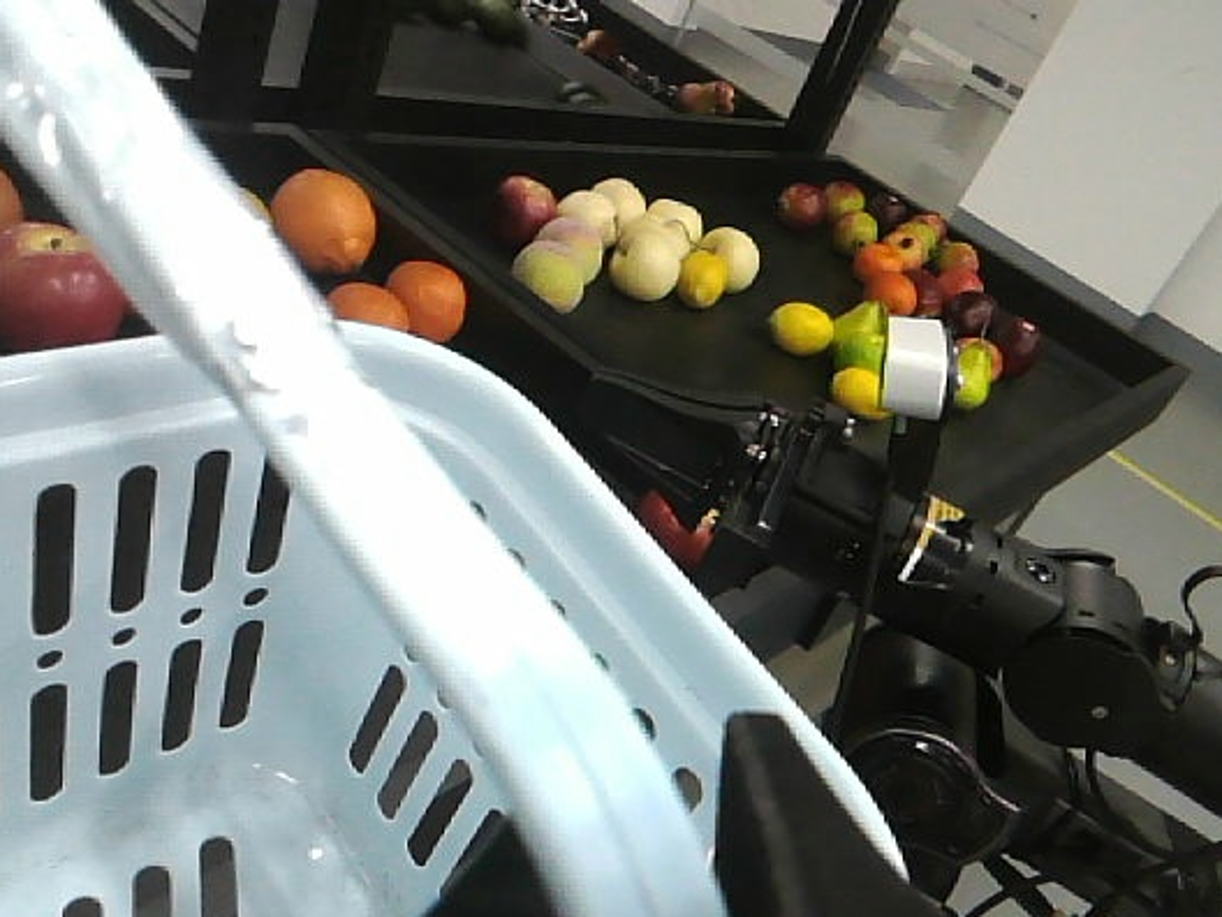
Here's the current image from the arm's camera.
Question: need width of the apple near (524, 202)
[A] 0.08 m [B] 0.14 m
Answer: A

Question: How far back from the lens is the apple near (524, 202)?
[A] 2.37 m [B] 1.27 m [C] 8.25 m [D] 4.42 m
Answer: B

